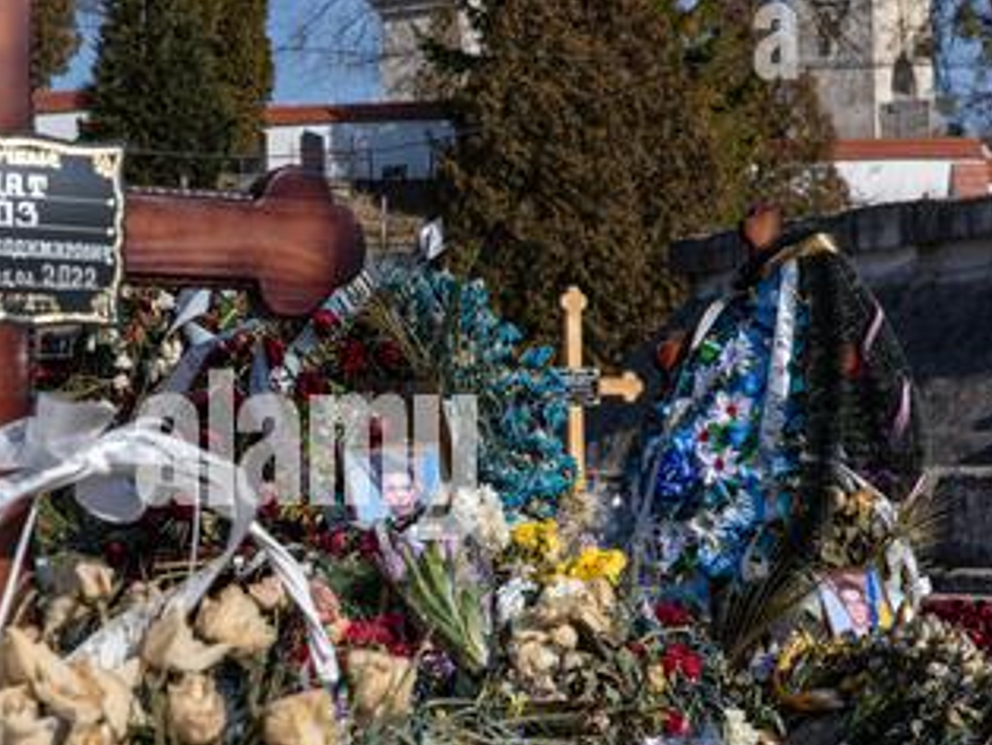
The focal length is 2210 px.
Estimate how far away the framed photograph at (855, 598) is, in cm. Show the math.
Endpoints: (819, 602), (890, 602)
Physical size ≈ 23.1 cm
Size in pixels = 890 - 819 = 71 px
Depth = focal length · physical size / size in pixels = 2210 · 23.1 / 71 = 719.0 cm
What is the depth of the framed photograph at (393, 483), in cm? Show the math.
Endpoints: (344, 487), (444, 487)
Physical size ≈ 27.3 cm
Size in pixels = 444 - 344 = 100 px
Depth = focal length · physical size / size in pixels = 2210 · 27.3 / 100 = 603.3 cm
